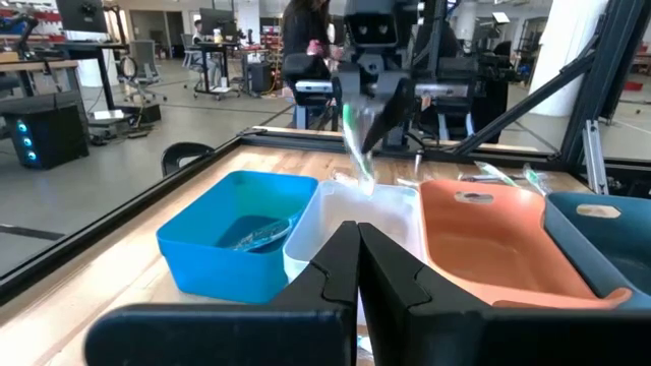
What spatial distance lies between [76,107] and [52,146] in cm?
42.3

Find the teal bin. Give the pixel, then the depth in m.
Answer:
(219, 266), 0.306 m

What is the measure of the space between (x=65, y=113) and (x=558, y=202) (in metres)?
3.682

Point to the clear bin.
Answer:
(358, 212)

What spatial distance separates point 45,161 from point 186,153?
302.1 cm

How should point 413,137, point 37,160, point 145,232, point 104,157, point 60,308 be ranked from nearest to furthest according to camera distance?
point 60,308, point 145,232, point 413,137, point 37,160, point 104,157

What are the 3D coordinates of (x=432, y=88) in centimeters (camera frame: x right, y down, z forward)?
(9.8, -9.3, 30.9)

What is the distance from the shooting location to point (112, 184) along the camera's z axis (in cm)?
256.0

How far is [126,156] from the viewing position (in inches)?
124.14

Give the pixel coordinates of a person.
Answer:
(305, 41)

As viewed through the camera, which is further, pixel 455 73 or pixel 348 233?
pixel 455 73

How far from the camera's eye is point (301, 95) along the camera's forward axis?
33.4 cm

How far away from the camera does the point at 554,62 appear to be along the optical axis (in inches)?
117.05

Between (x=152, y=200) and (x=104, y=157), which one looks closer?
(x=152, y=200)

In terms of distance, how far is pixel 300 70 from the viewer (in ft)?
1.054

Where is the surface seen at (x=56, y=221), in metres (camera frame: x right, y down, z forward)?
(-1.710, 0.212, 2.057)

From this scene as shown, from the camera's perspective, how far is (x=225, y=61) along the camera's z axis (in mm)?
4567

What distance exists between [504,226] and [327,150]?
473 millimetres

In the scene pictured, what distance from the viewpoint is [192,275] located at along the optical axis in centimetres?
32.0

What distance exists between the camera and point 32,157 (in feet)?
9.078
